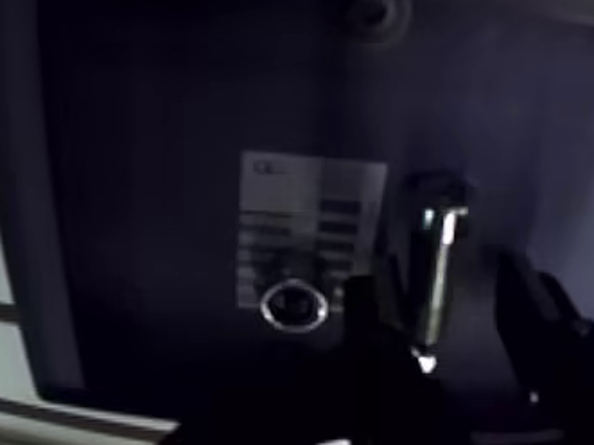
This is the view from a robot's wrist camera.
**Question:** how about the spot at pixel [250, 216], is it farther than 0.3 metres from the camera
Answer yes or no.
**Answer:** No

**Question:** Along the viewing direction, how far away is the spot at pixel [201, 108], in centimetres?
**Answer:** Looks like 16.4 centimetres.

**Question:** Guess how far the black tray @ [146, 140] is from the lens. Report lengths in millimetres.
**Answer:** It's 169 millimetres away.

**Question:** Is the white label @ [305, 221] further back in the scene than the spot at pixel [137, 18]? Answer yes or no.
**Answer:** Yes

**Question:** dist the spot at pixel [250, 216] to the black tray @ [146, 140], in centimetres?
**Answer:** Somewhere around 3.3 centimetres.

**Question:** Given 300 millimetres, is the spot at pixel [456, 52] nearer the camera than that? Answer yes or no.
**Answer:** Yes

